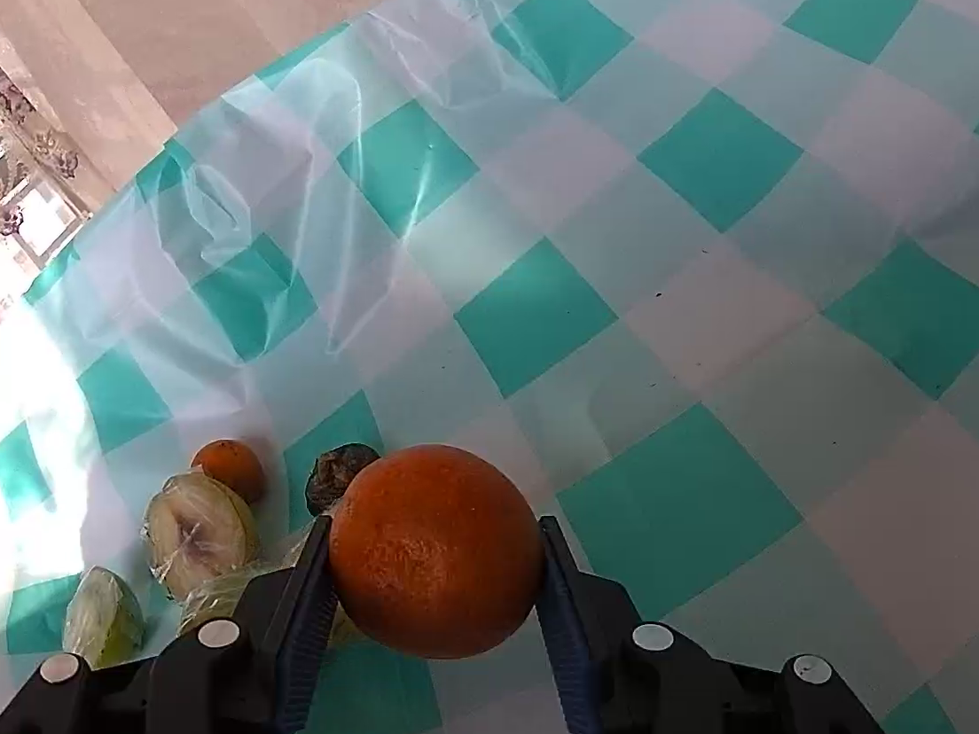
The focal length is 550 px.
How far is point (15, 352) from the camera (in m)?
0.285
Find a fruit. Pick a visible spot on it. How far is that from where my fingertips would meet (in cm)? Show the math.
Where the fingertips would meet: at (439, 548), depth ~ 12.9 cm
Fruit: at (434, 543), depth ~ 9.5 cm
Ahead = object depth - fingertip depth = 9.5 - 12.9 = -3.4 cm
Right of the fingertips ~ -0.1 cm
Down from the fingertips ~ -1.0 cm
Straight-line distance = sqrt(ahead**2 + right**2 + down**2) = sqrt((-3.4)**2 + (-0.1)**2 + (-1.0)**2) = 3.5 cm
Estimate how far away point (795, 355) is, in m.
0.149
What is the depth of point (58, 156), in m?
0.796
